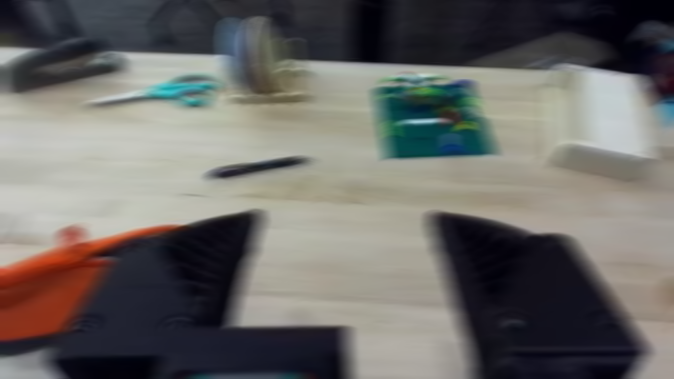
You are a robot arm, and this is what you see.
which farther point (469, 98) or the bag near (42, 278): Point (469, 98).
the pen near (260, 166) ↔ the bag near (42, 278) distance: 29 centimetres.
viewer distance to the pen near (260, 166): 57 centimetres.
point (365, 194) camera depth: 55 centimetres.
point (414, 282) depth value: 47 centimetres.
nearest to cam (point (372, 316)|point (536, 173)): Point (372, 316).
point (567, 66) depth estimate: 63 centimetres.
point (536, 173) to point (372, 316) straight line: 33 centimetres.
